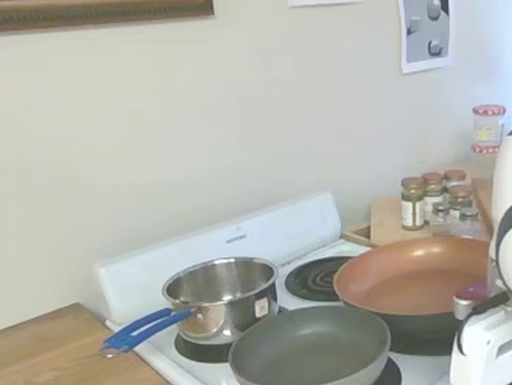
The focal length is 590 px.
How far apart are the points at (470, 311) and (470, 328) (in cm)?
1.6
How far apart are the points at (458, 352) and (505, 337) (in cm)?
4.8
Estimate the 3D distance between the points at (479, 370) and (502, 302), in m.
0.070
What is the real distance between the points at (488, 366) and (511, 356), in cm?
3.4
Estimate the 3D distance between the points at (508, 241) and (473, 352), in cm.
14.8
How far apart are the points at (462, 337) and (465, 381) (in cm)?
4.7
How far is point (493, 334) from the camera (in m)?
0.562
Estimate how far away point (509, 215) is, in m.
0.463
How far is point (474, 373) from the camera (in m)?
0.564
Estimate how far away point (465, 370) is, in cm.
57.1
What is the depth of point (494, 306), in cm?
57.3
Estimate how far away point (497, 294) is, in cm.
58.2
